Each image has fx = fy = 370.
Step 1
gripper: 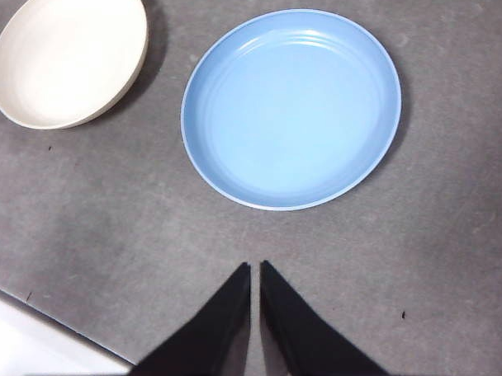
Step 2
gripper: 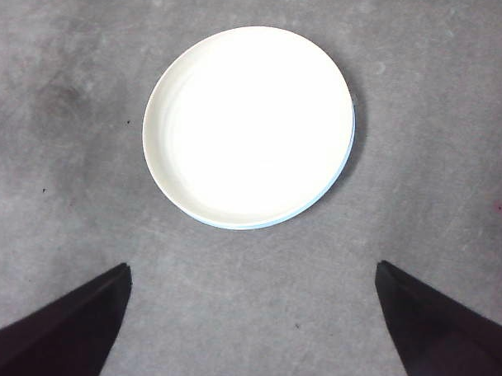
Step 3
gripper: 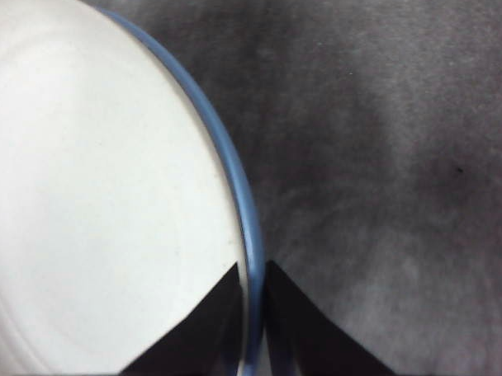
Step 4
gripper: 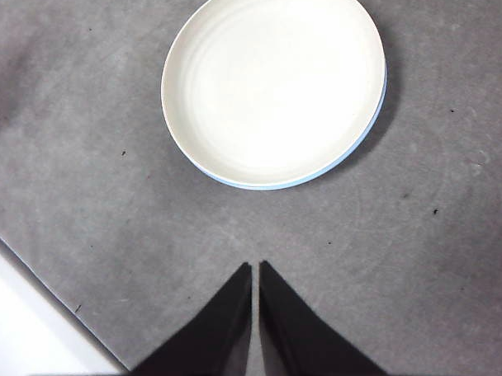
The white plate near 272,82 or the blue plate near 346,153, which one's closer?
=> The blue plate
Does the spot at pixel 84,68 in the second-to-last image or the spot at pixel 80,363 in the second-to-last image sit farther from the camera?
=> The spot at pixel 80,363 in the second-to-last image
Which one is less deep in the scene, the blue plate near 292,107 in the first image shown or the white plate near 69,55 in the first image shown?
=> The blue plate
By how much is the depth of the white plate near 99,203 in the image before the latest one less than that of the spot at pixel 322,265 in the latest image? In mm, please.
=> 158 millimetres
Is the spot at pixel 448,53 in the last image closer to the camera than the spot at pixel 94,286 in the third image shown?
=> No
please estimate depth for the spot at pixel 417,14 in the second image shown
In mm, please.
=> 380 millimetres
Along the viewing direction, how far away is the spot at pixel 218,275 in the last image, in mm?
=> 330 millimetres
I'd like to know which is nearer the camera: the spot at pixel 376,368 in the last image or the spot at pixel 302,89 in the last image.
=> The spot at pixel 376,368 in the last image
